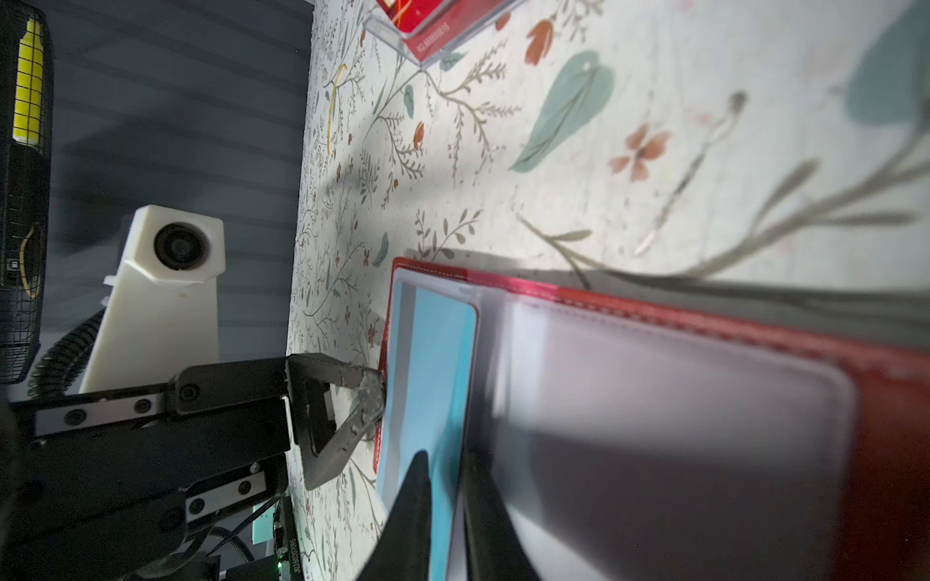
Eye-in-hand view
Q1. Teleop check — nudging the hand 50 millimetres forward, would it still be short of the credit card near x=432, y=362? Answer in JSON.
A1. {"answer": false}

Q2. in my own camera frame should I move up or down so I'm pointing straight at the credit card near x=432, y=362
Answer in JSON.
A2. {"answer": "up"}

